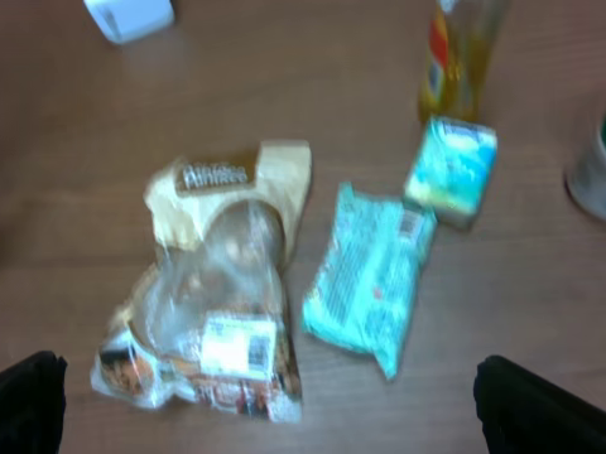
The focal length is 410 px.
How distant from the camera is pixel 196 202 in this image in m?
0.33

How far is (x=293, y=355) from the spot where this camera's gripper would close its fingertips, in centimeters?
21.3

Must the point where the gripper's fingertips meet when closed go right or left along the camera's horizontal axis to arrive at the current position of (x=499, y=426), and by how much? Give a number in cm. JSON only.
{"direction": "right", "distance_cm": 4.7}

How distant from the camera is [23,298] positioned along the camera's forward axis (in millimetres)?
361

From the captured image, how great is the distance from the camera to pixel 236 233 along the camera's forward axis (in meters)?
0.32

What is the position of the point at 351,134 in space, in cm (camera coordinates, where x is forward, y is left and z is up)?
(37.5, -4.4, 8.4)

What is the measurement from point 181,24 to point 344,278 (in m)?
0.38

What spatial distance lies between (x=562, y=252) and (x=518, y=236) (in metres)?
0.03

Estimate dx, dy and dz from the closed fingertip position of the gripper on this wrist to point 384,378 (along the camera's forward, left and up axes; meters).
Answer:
(0.192, -0.062, -0.071)

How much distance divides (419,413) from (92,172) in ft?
1.21

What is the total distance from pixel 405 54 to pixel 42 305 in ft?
1.36

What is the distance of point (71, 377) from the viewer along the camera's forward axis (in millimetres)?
323

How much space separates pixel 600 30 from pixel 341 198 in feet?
0.93

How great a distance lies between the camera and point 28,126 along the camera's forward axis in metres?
0.45

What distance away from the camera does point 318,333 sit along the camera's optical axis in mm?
280

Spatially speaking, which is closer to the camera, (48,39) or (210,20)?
(210,20)

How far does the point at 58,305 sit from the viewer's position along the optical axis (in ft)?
1.16

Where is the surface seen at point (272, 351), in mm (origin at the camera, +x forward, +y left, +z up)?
(279, 21, -85)

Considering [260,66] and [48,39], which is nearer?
[260,66]

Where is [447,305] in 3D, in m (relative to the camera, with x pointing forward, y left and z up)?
(0.300, -0.104, -0.057)

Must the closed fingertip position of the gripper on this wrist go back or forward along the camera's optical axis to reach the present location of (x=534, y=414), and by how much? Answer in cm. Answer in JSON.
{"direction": "back", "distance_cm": 1.8}

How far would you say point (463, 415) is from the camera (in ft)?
0.89

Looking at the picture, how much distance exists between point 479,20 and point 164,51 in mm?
348

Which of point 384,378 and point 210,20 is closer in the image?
point 384,378

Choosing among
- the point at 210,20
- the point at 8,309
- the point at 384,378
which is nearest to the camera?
the point at 384,378

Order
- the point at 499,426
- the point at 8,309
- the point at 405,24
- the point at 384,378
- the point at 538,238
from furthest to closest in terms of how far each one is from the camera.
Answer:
the point at 405,24
the point at 8,309
the point at 538,238
the point at 384,378
the point at 499,426

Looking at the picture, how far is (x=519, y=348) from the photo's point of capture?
11.11 inches
